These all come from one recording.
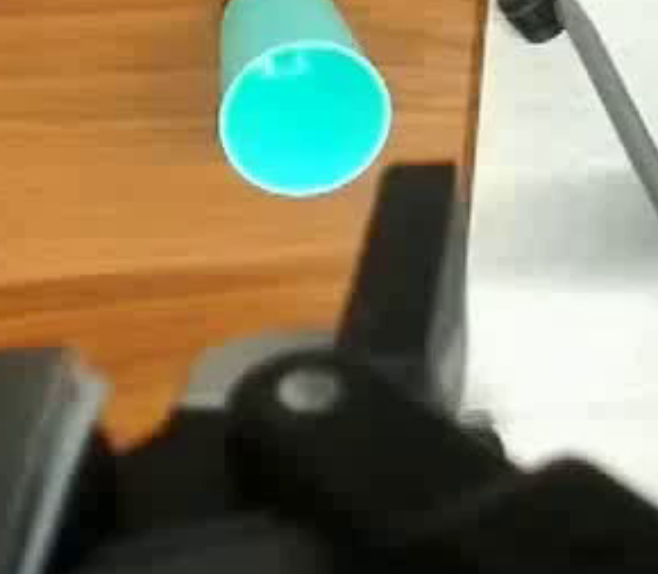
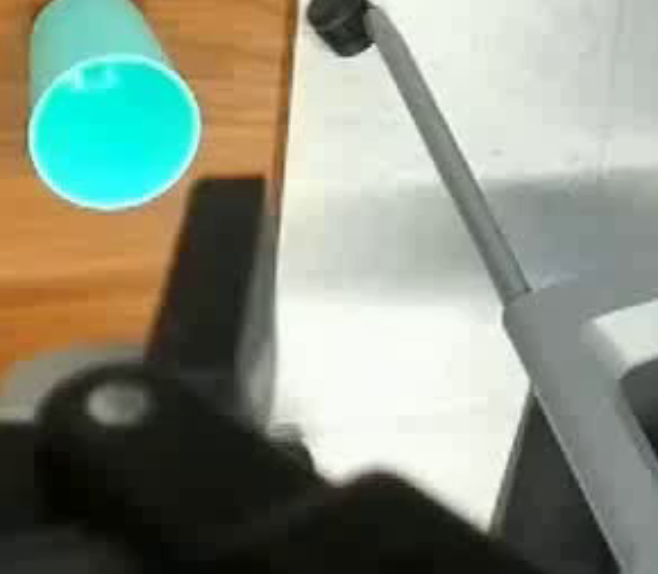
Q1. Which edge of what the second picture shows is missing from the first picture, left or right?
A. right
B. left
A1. A. right

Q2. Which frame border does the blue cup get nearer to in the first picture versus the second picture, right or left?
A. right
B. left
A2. A. right

